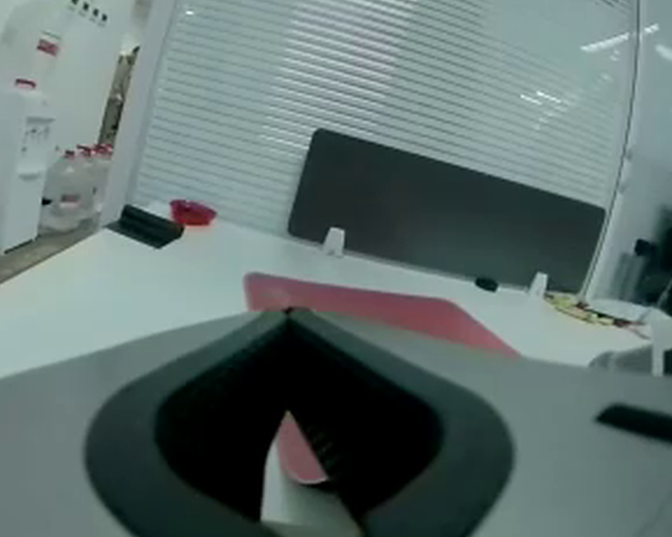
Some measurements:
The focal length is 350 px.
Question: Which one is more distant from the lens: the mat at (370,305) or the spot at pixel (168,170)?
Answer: spot at pixel (168,170)

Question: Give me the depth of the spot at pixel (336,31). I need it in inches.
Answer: 24.8

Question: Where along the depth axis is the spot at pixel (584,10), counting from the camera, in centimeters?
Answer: 68.4

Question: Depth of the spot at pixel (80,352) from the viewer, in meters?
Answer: 0.278

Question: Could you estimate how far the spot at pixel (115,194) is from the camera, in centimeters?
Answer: 68.3

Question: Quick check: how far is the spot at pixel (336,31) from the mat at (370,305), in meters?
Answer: 0.559

